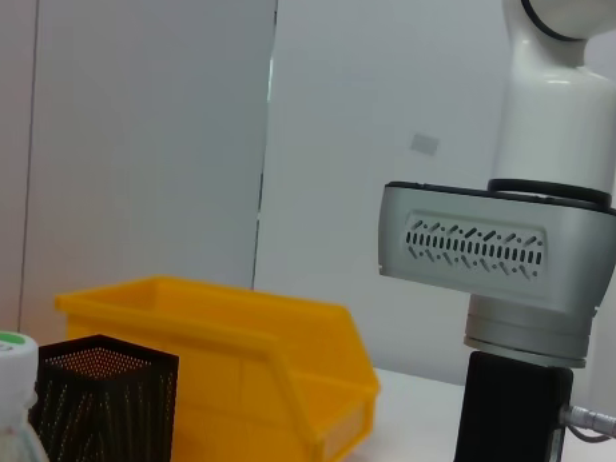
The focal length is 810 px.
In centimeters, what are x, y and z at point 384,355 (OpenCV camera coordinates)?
(9.0, 14.8, 97.0)

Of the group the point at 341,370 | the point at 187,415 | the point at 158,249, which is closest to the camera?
the point at 187,415

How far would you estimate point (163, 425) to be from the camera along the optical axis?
1.664 feet

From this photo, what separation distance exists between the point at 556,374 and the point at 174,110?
523mm

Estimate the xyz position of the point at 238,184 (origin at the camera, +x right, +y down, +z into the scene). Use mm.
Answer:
(-82, -54, 952)

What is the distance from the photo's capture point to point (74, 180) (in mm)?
686

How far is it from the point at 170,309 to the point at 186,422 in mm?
155

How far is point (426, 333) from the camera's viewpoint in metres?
0.95

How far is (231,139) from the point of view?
925 mm

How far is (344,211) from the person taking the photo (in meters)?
0.97

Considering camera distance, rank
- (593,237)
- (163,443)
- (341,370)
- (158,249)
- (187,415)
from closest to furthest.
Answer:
1. (593,237)
2. (163,443)
3. (187,415)
4. (341,370)
5. (158,249)

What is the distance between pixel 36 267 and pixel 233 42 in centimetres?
36.9

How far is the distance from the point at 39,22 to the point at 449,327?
0.56m

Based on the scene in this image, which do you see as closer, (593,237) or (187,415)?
(593,237)

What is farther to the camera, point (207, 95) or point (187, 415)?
point (207, 95)

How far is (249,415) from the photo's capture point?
0.56 metres

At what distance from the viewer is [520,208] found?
0.39m

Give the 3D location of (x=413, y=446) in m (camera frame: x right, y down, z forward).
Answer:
(0.089, 0.184, 0.703)

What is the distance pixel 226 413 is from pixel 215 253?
1.247ft

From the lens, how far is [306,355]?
0.67 meters

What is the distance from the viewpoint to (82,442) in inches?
18.17

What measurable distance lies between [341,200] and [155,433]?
1.698 ft

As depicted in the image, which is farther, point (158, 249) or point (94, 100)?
point (158, 249)
